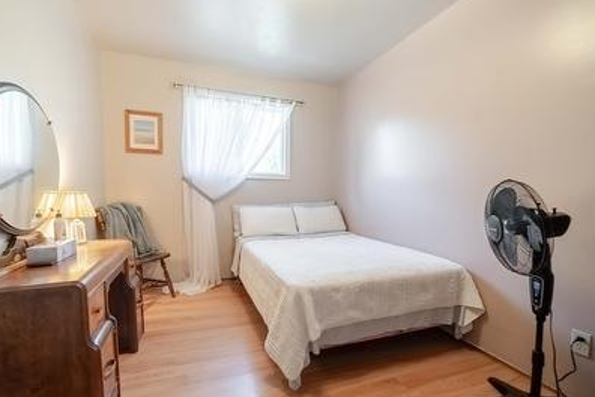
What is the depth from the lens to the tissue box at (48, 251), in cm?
126.3
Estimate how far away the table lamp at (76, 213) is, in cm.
162.1
